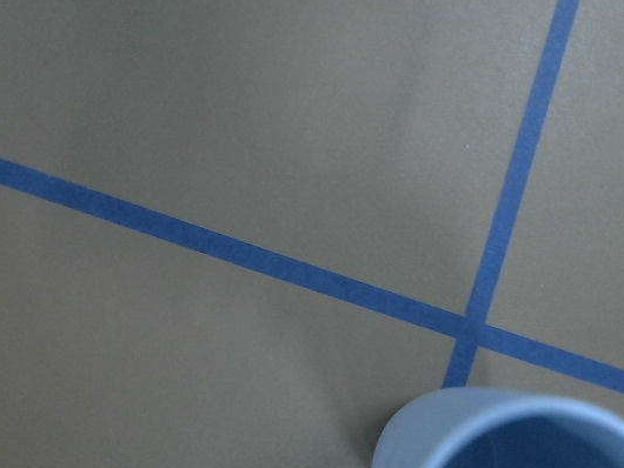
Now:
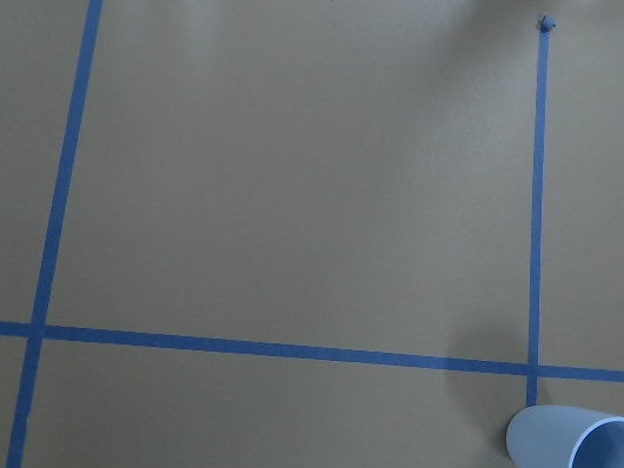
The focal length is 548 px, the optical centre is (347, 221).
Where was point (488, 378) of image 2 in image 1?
[375, 320]
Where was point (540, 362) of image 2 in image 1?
[491, 321]
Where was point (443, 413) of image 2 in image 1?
[265, 361]
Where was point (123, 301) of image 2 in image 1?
out of view
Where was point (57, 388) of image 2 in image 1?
out of view
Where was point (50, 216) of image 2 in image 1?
out of view
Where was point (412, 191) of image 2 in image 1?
out of view
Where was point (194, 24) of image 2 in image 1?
out of view
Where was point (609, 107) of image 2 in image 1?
out of view
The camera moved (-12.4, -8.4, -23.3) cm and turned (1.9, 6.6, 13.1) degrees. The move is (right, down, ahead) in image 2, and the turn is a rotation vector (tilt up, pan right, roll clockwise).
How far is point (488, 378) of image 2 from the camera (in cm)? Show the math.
Match in image 1: (375, 320)
Lens distortion: small
Without the rotation = (375, 320) rotated by (-1.9, -6.6, -13.1) degrees = (336, 337)
Parallax in x = 336 - 488 = -152 px
Pixels from centre = 336 - 347 = -11 px
Depth = (focal length · move right - pixels from centre · move ahead) / parallax = (548 · (-12.4) - (-11) · (-23.3)) / (-152) = (-6795.2 - 256.3) / (-152) = -7051.5 / (-152) = 46.4 cm
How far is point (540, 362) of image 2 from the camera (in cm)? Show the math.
Match in image 1: (491, 321)
Lens distortion: small
Without the rotation = (491, 321) rotated by (-1.9, -6.6, -13.1) degrees = (447, 309)
Parallax in x = 447 - 540 = -93 px
Pixels from centre = 447 - 347 = 100 px
Depth = (focal length · move right - pixels from centre · move ahead) / parallax = (548 · (-12.4) - 100 · (-23.3)) / (-93) = (-6795.2 - (-2330)) / (-93) = -4465.2 / (-93) = 48.0 cm
